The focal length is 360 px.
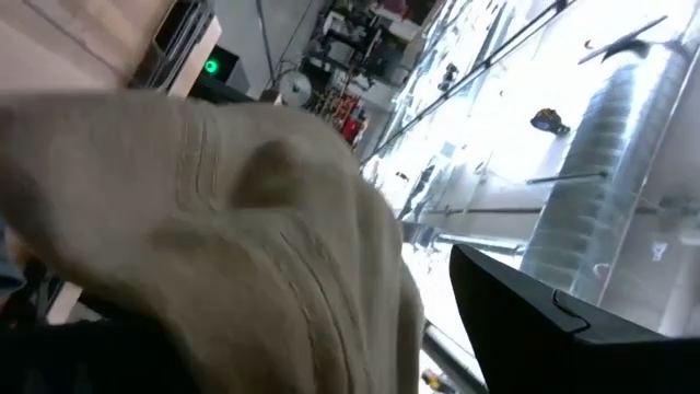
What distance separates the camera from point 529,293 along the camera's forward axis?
74 mm

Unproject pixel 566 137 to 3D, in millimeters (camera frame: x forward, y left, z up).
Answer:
(2973, -1807, 531)

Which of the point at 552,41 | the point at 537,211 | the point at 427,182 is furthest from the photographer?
the point at 427,182

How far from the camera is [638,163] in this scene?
202.4 centimetres

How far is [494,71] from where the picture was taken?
418.7 centimetres

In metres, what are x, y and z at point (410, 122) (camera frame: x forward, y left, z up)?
(5.344, -0.881, 1.178)

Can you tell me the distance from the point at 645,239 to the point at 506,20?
3175 millimetres

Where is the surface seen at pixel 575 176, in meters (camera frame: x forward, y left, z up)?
(2.234, -1.421, 0.149)

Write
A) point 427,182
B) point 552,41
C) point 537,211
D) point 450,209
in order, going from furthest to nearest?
point 427,182 > point 450,209 > point 552,41 > point 537,211

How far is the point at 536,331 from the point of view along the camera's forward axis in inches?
2.75

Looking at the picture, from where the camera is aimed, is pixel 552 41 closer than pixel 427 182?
Yes

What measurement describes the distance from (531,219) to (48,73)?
3215 millimetres

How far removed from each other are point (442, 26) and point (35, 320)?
5.601m

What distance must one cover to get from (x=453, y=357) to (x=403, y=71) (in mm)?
3938

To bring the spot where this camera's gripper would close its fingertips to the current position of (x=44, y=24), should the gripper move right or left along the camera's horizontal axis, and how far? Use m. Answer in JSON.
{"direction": "left", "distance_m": 0.314}

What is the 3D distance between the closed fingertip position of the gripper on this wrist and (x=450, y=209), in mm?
4262

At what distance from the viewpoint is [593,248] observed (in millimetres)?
1993

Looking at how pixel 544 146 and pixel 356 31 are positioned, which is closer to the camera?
pixel 544 146

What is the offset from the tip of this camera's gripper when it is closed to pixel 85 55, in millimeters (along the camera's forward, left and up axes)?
(305, 325, 191)

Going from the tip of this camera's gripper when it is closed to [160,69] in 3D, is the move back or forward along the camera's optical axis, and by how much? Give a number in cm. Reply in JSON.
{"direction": "forward", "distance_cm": 44.0}

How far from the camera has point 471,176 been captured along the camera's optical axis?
4015 millimetres

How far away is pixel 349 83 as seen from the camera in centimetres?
487.4

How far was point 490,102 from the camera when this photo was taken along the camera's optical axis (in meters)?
4.124

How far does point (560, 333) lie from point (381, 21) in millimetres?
5190

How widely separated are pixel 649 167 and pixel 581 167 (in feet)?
1.098

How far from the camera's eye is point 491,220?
3476 millimetres

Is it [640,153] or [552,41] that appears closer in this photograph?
[640,153]
